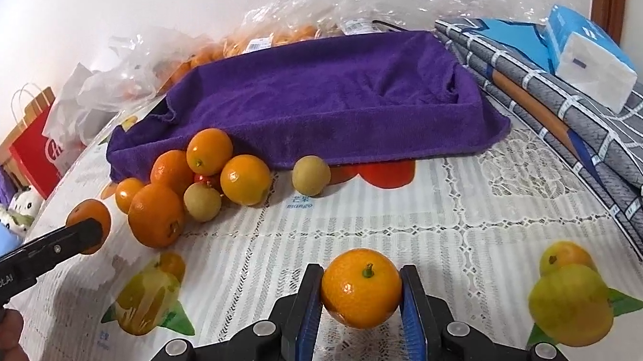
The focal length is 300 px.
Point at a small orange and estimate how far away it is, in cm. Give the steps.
Location: (362, 281)
Edges: (329, 264), (393, 312)
Span in the image = sqrt((393 - 329)**2 + (312 - 264)**2) = 80 px
True span ~ 2.9 cm
Depth = focal length * true span / span in the image = 300 * 2.9 / 80 = 10.9 cm
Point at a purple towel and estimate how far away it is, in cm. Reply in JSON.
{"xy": [378, 96], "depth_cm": 25.2}
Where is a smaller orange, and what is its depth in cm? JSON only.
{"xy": [128, 186], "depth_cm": 18.4}
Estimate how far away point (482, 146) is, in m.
0.195
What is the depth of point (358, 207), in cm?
17.9
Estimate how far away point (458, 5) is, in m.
0.371
